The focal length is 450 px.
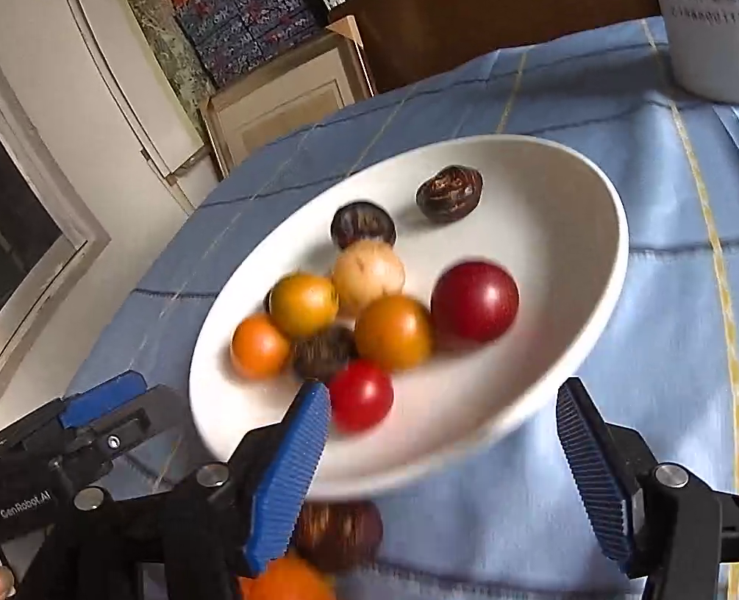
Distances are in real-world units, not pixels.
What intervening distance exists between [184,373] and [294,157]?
0.351 m

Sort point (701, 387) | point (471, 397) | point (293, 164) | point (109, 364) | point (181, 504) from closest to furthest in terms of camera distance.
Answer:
point (181, 504) → point (701, 387) → point (471, 397) → point (109, 364) → point (293, 164)

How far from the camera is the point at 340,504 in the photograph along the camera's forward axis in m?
0.169

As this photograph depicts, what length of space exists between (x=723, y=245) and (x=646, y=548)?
0.607 feet

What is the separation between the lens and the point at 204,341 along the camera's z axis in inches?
10.93

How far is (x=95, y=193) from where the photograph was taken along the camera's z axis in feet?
3.899

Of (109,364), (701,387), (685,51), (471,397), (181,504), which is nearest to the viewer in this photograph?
(181,504)

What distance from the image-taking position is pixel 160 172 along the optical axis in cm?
136.8

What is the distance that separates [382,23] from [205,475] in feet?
4.061

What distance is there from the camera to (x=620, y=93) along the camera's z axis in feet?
1.038

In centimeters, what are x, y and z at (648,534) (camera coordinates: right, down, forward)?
(4.6, 4.3, 6.1)

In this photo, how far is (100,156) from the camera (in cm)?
118.9

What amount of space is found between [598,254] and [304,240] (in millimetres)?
218

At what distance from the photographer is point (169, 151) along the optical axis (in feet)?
4.554

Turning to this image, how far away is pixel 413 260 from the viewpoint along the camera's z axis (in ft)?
0.919

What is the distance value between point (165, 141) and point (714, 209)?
5.102 feet

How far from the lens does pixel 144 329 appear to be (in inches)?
17.25

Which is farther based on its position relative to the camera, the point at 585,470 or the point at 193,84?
the point at 193,84

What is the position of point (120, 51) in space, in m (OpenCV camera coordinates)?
(-0.862, -0.780, 1.169)

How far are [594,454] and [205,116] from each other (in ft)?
5.273

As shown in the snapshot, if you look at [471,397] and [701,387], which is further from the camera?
[471,397]

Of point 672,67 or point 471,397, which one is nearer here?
point 471,397

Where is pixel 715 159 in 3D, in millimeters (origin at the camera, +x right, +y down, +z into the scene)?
(213, -86, 211)
